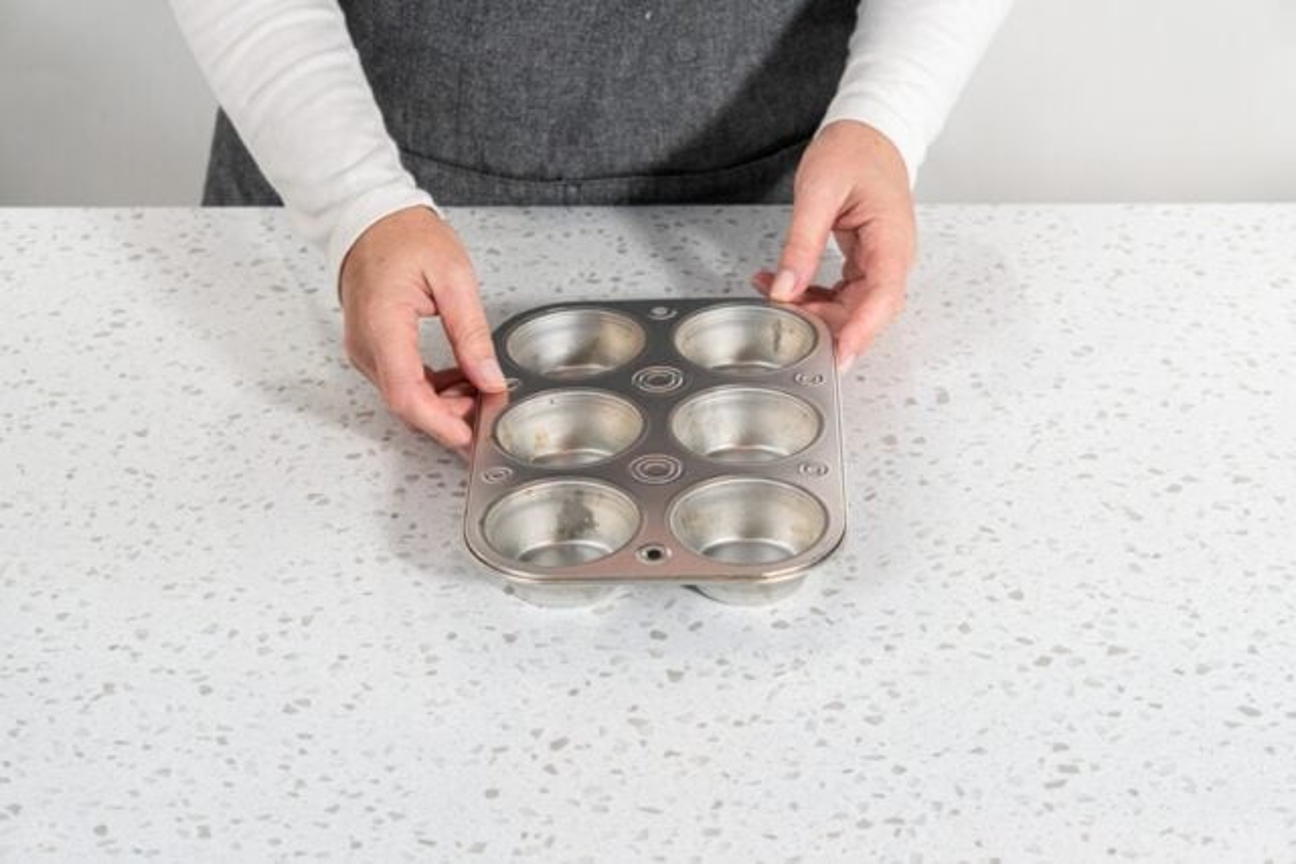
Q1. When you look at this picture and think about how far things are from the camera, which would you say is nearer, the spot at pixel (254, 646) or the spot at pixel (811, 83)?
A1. the spot at pixel (254, 646)

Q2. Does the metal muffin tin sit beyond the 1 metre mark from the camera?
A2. yes

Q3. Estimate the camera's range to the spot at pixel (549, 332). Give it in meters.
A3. 1.43 metres

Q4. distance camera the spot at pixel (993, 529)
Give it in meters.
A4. 1.30 metres

